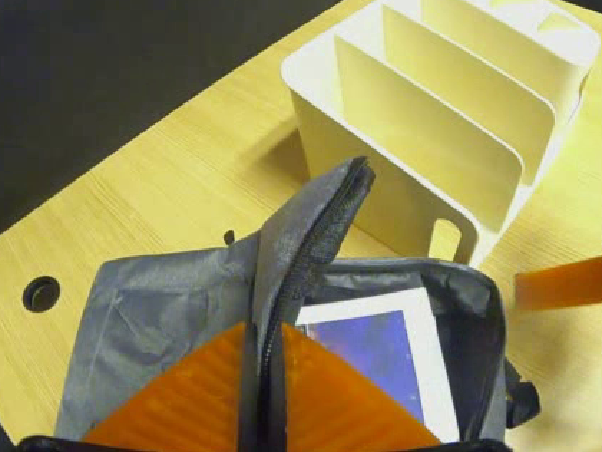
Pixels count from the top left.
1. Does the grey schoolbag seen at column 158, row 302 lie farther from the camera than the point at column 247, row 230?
No
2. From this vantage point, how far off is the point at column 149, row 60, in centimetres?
It's 54.1 cm away.
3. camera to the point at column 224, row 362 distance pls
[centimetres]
About 12.1 cm.
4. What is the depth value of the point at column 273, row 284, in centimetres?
Estimated at 15.1 cm.
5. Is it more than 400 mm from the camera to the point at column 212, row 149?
Yes
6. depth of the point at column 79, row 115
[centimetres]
Close to 51.9 cm.
